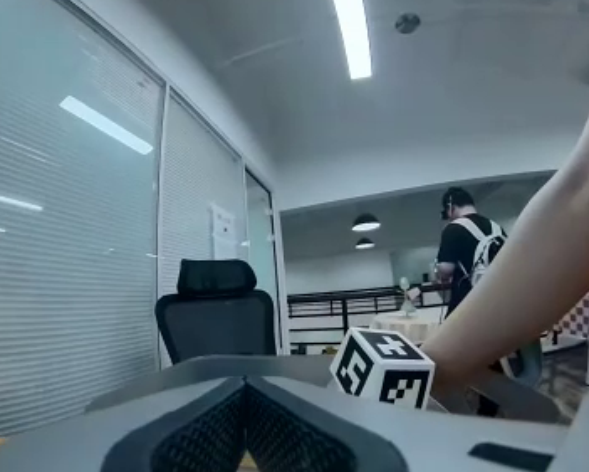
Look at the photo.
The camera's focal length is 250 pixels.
depth to the spot at [455, 136]: 2.97 metres
depth to the spot at [47, 175]: 0.59 metres
depth to the spot at [388, 194]: 3.08 metres
depth to the spot at [326, 125]: 3.36 metres
depth to the spot at [351, 56]: 1.85 metres
depth to the spot at [378, 99]: 3.25 metres
depth to the spot at [160, 42]: 1.30 metres
